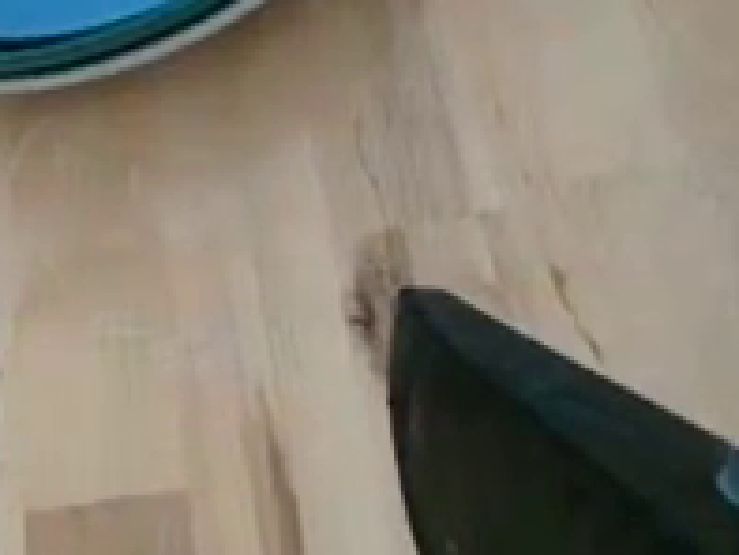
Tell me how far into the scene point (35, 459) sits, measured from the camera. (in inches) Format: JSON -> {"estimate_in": 12.1}
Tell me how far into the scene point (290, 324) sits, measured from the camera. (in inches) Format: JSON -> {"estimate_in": 12.4}
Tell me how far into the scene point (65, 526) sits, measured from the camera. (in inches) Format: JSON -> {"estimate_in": 11.9}
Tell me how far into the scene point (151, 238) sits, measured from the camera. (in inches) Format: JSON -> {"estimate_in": 13.0}
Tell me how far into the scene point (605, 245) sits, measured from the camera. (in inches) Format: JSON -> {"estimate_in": 12.3}
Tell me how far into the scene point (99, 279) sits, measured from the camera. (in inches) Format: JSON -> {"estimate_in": 12.9}
